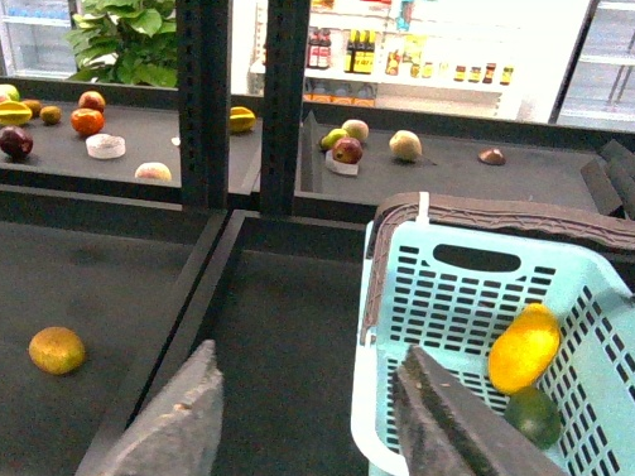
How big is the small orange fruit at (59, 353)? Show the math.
Real size ≈ 7.3 cm
Edges: (39, 332), (75, 369)
Size in pixels = √((75 − 39)² + (369 − 332)²) = 52 px
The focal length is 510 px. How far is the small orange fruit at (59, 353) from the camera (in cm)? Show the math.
Distance from the camera = focal length × real size ÷ size in pixels = 510 × 7.3 ÷ 52 = 71.6 cm
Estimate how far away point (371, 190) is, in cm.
123.9
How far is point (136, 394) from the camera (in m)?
0.564
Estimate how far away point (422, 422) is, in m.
0.084
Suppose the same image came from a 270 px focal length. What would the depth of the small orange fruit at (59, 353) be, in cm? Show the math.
Distance from the camera = focal length × real size ÷ size in pixels = 270 × 7.3 ÷ 52 = 37.9 cm
